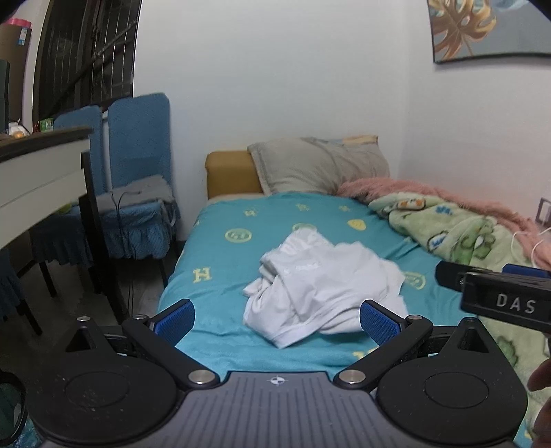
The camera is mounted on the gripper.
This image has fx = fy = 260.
Q: If I'm looking through this camera, how far away is the spot at pixel (442, 156)?
[A] 1611 millimetres
[B] 1028 millimetres
A: [B]
Q: For this image, determine the depth of the spot at pixel (107, 175).
[A] 716 millimetres
[B] 2043 millimetres
[C] 424 millimetres
[D] 1210 millimetres
A: [D]
Q: What's the depth to the spot at pixel (439, 183)?
[A] 2089 millimetres
[B] 1080 millimetres
A: [B]
Q: Camera-to-spot at pixel (269, 130) range?
[A] 336 millimetres
[B] 1247 millimetres
[C] 647 millimetres
A: [B]
Q: For the spot at pixel (348, 42) and the spot at pixel (341, 274), whose distance to the camera is larger?
[A] the spot at pixel (341, 274)
[B] the spot at pixel (348, 42)
A: [B]
